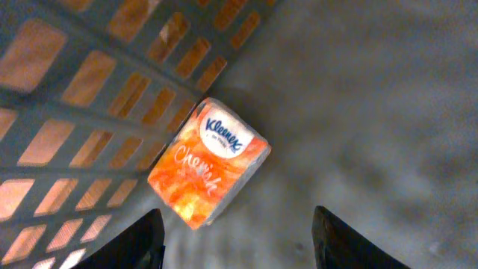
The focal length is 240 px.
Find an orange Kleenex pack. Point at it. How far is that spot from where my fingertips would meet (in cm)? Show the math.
Where the fingertips would meet: at (237, 221), depth ≈ 9.5 cm
Orange Kleenex pack: at (216, 152), depth ≈ 16.1 cm
Ahead = object depth - fingertip depth = 16.1 - 9.5 = 6.6 cm
Right of the fingertips ≈ -1.4 cm
Down from the fingertips ≈ -2.2 cm
Distance = √(ahead² + right² + down²) = √(6.6² + (-1.4)² + (-2.2)²) = 7.1 cm
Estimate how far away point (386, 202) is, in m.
0.144
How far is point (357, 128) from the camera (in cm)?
15.2
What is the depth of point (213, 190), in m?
0.160
